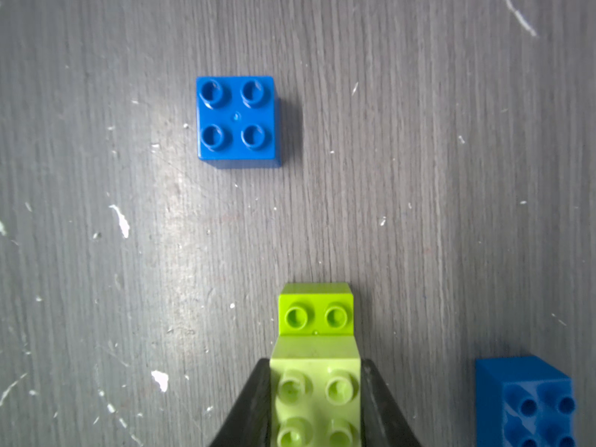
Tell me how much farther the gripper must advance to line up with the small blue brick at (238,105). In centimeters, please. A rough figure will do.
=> 5 cm
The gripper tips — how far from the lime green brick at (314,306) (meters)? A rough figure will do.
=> 0.02 m
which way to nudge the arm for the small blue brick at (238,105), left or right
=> left
